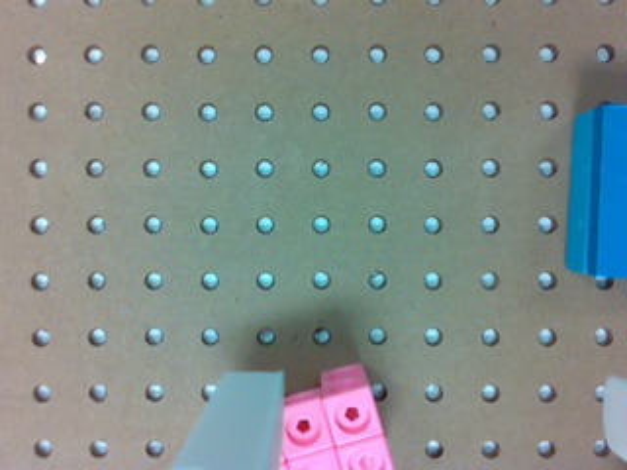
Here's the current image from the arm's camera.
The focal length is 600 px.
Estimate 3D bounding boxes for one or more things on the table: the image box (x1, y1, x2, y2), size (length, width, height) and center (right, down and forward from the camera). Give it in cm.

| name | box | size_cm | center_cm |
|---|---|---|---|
| pink plastic block | [321, 362, 384, 446] | [2.2, 1.9, 4.0] | [1.5, 6.8, 25.2] |

